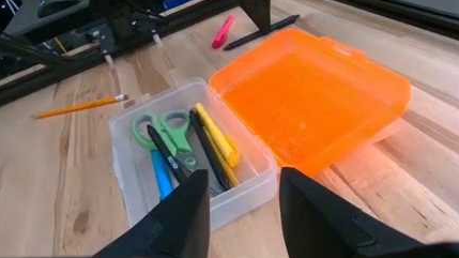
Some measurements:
Scanning the photo from top to bottom, which of the lid at 314,96 or the yellow pen at 228,150 would you reach last?
The yellow pen

Seen from the wrist camera, should the robot steer its gripper right or left to approach the green-handled scissors at 173,133?
Left

If the wrist rolled 180 degrees so the camera is upside down, would the lid at 314,96 show up to the right or left of the yellow pen at 228,150?
Left

If the green-handled scissors at 173,133's image x-coordinate (increasing rightward) were mistakenly reported using the lid at 314,96's, would the value be too small or too large?
Too large

Printing this photo line by line beginning at the top, would the yellow pen at 228,150 start printing earlier than the lid at 314,96?
No

